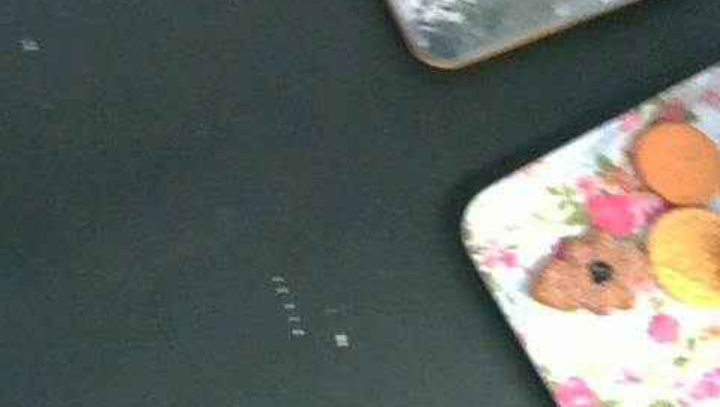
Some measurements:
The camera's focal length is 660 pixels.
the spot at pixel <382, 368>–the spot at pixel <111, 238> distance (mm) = 144
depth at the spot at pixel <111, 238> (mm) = 311
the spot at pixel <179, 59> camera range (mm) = 338
